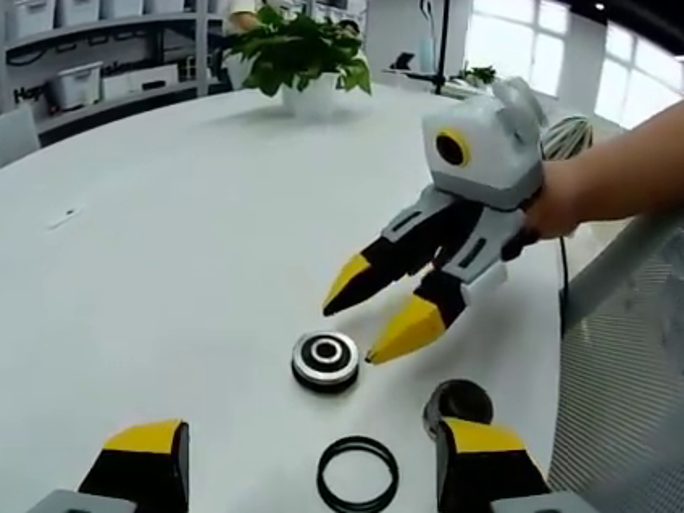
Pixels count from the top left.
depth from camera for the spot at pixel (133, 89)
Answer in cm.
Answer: approx. 192.7 cm
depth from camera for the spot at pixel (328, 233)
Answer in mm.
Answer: approx. 361 mm
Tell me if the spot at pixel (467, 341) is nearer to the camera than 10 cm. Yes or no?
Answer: no
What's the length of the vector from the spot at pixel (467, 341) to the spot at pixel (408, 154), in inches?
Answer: approx. 18.3 in
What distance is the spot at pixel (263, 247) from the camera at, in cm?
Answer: approx. 32.9 cm
